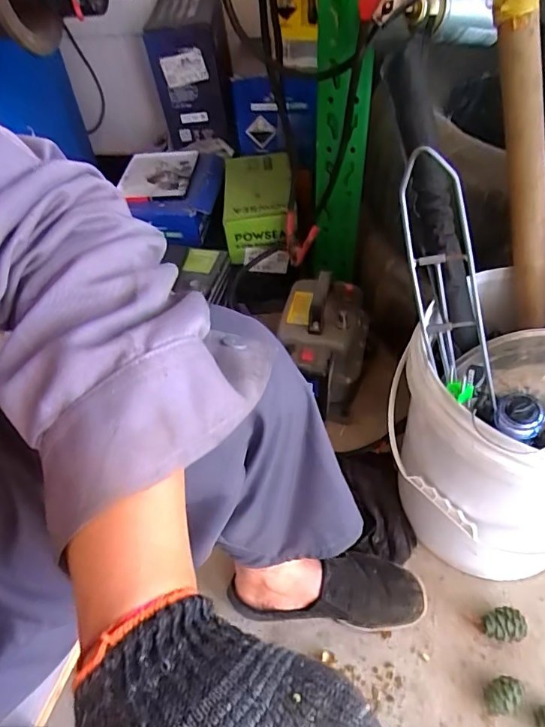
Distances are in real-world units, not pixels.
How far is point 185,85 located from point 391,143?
0.557 meters

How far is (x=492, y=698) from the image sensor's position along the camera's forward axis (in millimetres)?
584

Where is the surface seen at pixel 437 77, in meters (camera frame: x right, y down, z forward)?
(0.248, -0.431, 0.736)

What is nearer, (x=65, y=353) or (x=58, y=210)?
(x=65, y=353)

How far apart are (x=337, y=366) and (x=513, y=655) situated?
460mm

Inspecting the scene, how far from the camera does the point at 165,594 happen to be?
186 mm

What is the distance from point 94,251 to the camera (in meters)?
0.253

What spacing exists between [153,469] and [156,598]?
0.168 ft

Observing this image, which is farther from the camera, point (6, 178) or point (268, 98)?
point (268, 98)

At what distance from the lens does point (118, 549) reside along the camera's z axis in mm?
188

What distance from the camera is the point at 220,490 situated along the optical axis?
1.004ft

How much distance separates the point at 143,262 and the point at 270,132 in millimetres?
889

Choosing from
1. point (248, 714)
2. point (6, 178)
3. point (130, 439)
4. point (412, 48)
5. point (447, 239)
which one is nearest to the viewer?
point (248, 714)

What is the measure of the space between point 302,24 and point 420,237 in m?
0.567

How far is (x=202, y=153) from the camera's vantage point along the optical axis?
1107 millimetres

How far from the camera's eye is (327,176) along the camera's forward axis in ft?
2.718

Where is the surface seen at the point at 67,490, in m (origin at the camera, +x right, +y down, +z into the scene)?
(-0.089, 0.055, 0.212)

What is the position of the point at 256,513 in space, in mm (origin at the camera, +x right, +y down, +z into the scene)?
(-14, 126, 411)

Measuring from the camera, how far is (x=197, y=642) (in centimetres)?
17.0

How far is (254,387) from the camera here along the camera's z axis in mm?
272

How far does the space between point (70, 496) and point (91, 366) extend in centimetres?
5.7

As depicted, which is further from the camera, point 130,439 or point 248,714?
point 130,439

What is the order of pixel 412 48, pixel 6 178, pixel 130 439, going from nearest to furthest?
pixel 130 439 → pixel 6 178 → pixel 412 48
